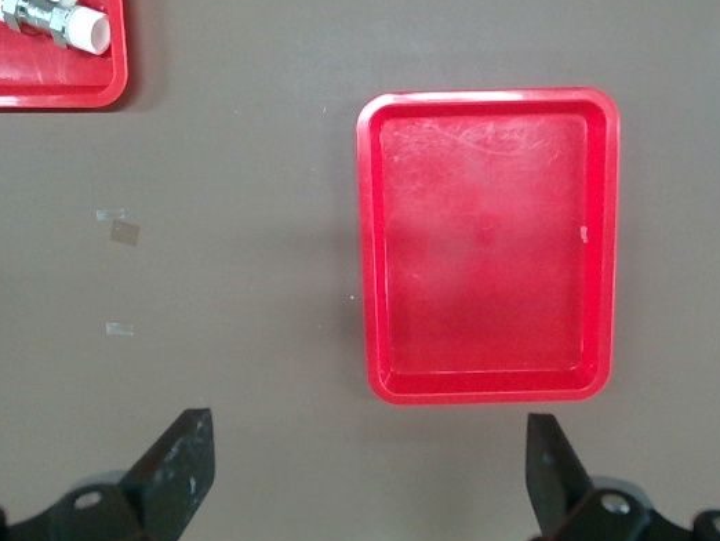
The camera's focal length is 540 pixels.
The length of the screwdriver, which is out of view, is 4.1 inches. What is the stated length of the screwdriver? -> The stated length of the screwdriver is 4.1 inches.
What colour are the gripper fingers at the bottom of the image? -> Black
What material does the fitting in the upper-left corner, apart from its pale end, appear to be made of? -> Shiny metal
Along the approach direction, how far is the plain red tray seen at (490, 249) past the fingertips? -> 41.8 centimeters
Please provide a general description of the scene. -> An empty red tray with rounded corners rests on a plain grey surface, to the right of centre. Part of another red tray, holding a metallic fitting with a white end, is visible in the upper-left corner. Small pieces of tape adhere to the surface on the left, and two dark gripper fingers extend into view from the bottom.
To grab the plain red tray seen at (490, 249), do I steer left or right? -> right
